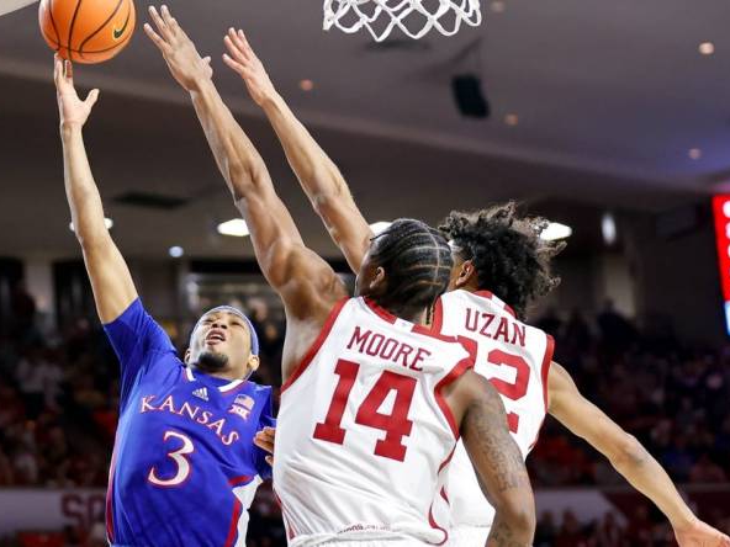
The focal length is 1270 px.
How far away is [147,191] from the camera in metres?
16.3

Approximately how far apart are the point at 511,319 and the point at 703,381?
1393 centimetres

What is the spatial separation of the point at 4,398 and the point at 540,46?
693 cm

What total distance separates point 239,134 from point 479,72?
8.81m

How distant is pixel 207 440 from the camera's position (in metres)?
4.63

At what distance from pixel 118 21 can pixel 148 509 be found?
6.43 feet

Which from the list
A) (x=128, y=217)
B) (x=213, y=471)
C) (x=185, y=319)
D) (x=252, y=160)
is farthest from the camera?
(x=185, y=319)

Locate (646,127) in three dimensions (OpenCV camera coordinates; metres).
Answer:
(3.16, -1.64, 14.21)

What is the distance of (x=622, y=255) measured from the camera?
22813 millimetres

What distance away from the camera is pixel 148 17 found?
10595 mm

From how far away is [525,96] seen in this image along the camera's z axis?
13.1 metres

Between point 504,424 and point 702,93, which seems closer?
point 504,424

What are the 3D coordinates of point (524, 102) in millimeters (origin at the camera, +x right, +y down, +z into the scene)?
(1675, -1791, 13303)

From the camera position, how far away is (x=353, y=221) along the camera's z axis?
3970 mm

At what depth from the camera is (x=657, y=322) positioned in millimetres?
18926

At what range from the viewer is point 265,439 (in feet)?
12.5

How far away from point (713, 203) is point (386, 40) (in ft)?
22.3

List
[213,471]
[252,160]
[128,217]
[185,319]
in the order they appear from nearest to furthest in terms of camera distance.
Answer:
[252,160]
[213,471]
[128,217]
[185,319]

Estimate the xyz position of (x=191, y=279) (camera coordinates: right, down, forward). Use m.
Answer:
(-3.00, 0.10, 22.13)

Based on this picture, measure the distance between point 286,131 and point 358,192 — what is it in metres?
12.5

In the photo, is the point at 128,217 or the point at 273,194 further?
the point at 128,217

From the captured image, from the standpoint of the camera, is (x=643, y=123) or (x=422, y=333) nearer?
(x=422, y=333)

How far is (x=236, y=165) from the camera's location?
11.9 feet
